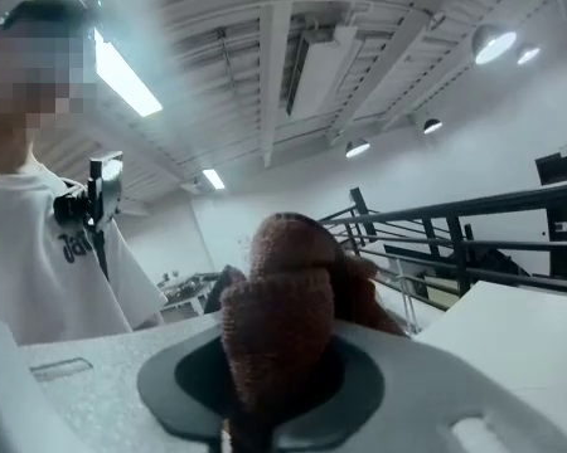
Point to the bunched brown cloth.
276,330
